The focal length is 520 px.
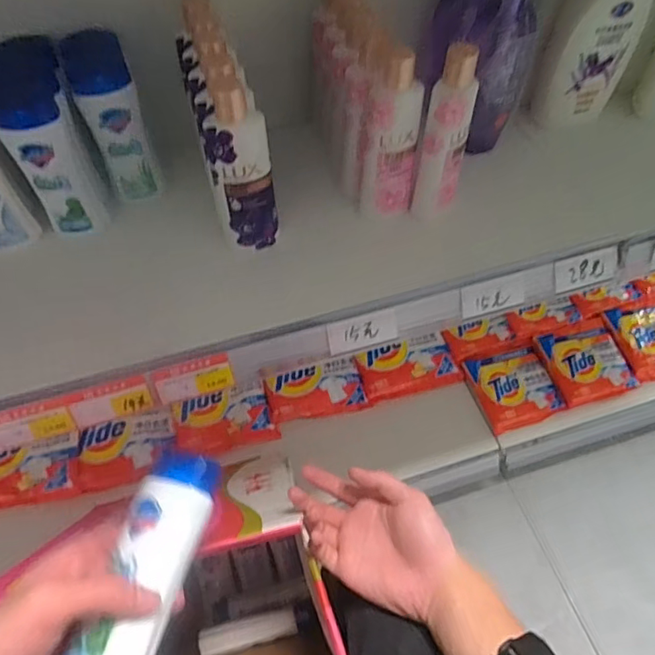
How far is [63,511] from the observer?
889 millimetres

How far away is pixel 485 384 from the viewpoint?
1.043 m

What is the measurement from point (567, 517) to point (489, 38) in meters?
0.891

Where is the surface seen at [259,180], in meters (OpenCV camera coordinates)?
(-0.063, -0.137, 0.486)

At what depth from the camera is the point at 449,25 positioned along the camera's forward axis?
2.017 ft

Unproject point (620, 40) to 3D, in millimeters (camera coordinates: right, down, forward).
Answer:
(346, -339, 616)

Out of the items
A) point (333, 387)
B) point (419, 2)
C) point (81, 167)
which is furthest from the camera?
point (333, 387)

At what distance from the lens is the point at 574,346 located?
109.0 centimetres

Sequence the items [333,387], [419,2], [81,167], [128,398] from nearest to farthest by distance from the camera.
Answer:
[128,398] < [81,167] < [419,2] < [333,387]

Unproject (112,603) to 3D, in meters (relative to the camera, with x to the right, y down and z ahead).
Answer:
(-0.121, 0.155, 0.293)

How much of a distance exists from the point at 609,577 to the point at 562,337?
0.472m

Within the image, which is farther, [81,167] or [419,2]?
[419,2]

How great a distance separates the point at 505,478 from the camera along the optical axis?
3.525ft

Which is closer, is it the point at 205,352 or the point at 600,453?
the point at 205,352

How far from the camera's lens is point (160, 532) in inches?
13.09

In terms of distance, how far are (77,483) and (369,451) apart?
1.730 feet

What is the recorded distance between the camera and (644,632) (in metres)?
0.965

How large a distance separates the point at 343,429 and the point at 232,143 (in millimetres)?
679

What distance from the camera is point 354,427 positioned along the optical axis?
1017mm

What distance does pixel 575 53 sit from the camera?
61.7 centimetres

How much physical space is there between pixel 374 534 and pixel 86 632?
232 millimetres

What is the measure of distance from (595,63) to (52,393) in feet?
2.285

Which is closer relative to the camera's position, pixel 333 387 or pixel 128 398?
pixel 128 398
